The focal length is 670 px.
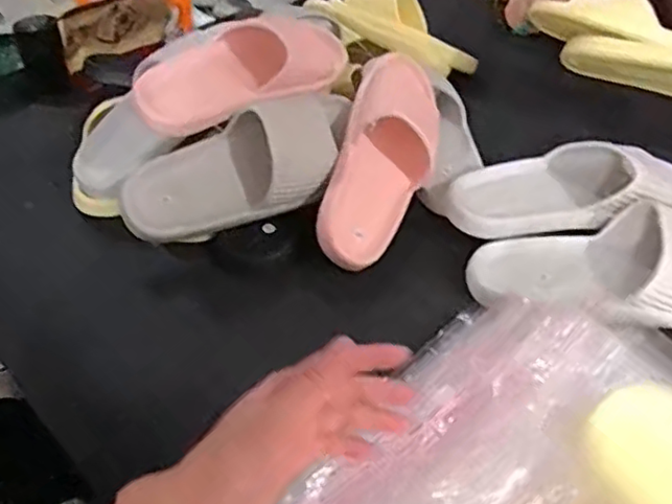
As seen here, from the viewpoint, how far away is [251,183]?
2.258 feet

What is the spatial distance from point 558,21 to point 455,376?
0.52m

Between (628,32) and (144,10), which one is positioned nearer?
(628,32)

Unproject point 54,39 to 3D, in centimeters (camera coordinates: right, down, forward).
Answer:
(-41.2, -31.2, 95.1)

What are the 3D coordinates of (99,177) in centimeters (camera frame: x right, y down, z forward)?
(-27.5, -8.7, 76.3)

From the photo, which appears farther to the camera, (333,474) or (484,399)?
(484,399)

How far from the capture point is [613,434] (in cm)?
46.3

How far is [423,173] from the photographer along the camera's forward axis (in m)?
0.73

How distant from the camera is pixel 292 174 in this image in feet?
2.23

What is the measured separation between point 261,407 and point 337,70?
1.550 ft

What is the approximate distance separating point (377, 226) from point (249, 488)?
1.239 feet

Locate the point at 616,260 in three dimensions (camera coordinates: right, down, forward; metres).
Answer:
(0.274, 0.008, 0.683)

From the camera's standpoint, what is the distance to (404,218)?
71.7cm

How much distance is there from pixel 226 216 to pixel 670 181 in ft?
1.55

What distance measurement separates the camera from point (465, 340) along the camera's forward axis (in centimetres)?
58.3

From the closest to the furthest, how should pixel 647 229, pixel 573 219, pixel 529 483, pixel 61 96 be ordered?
1. pixel 529 483
2. pixel 647 229
3. pixel 573 219
4. pixel 61 96

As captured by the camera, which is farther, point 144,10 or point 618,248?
point 144,10

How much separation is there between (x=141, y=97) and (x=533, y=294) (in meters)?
0.42

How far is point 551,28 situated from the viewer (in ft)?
2.83

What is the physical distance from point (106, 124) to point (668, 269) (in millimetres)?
598

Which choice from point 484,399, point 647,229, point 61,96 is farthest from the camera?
point 61,96

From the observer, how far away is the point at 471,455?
1.599ft

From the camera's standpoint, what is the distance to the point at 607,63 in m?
0.83
